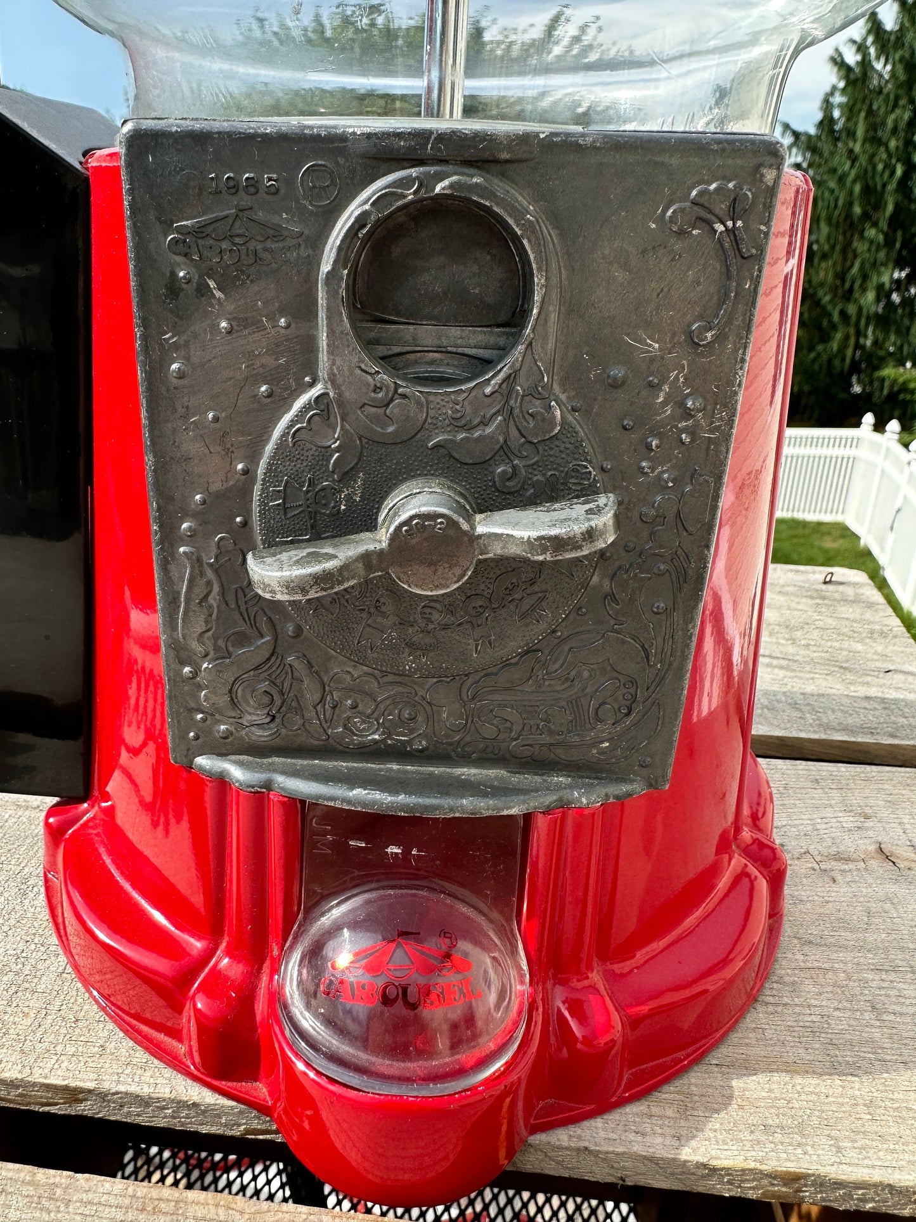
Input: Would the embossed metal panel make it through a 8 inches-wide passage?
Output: Yes
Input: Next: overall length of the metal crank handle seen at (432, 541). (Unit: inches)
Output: 2.5 inches
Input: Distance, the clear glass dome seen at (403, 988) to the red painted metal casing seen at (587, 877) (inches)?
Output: 1.9 inches
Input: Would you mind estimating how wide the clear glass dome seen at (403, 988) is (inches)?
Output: 2.1 inches
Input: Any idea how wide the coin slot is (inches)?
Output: 1.3 inches
